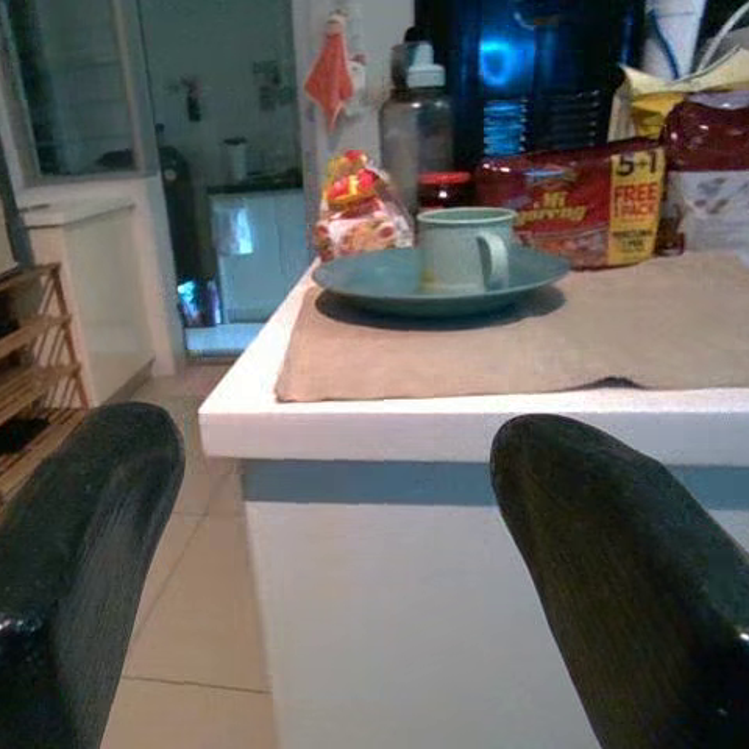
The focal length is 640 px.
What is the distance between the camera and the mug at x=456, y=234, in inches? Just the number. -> 19.9
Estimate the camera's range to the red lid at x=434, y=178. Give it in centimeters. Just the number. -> 72.0
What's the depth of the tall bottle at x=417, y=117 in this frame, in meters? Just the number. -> 0.746
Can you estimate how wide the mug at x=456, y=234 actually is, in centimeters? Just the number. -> 6.9
